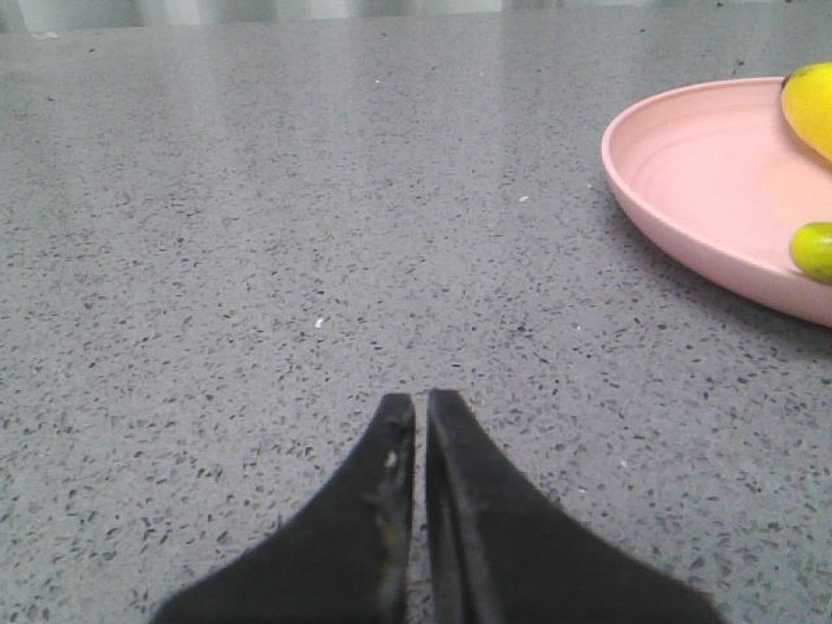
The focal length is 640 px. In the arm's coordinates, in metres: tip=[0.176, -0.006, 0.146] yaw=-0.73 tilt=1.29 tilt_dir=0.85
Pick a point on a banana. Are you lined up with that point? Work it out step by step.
Banana: pixel (811, 111)
Going straight down, the gripper lands at: (411, 588)
Offset right in the picture ≈ 0.178 m
Offset up in the picture ≈ 0.205 m
Picture right, in the arm's axes = (cos(yaw), sin(yaw)) = (cos(-0.73), sin(-0.73)) = (0.745, -0.667)
Picture up, in the arm's axes = (-sin(yaw), cos(yaw)) = (0.667, 0.745)
Move = offset right × picture right + offset up × picture up = 0.178 × (0.745, -0.667) + 0.205 × (0.667, 0.745) = (0.269, 0.034) m
Goal = tip + move = (0.176, -0.006) + (0.269, 0.034) = (0.445, 0.028) m
Length of the move = √(0.269² + 0.034²) = 0.271 m
Lined up (within 0.02 m)? 0.271 ≥ 0.02, so no
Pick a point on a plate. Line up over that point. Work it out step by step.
Plate: pixel (702, 182)
Going straight down, the gripper lands at: (411, 588)
Offset right in the picture ≈ 0.129 m
Offset up in the picture ≈ 0.185 m
Picture right, in the arm's axes = (cos(yaw), sin(yaw)) = (cos(-0.73), sin(-0.73)) = (0.745, -0.667)
Picture up, in the arm's axes = (-sin(yaw), cos(yaw)) = (0.667, 0.745)
Move = offset right × picture right + offset up × picture up = 0.129 × (0.745, -0.667) + 0.185 × (0.667, 0.745) = (0.220, 0.052) m
Goal = tip + move = (0.176, -0.006) + (0.220, 0.052) = (0.396, 0.046) m
Length of the move = √(0.220² + 0.052²) = 0.226 m
Lined up to begin with (within 0.02 m)? 0.226 ≥ 0.02, so no
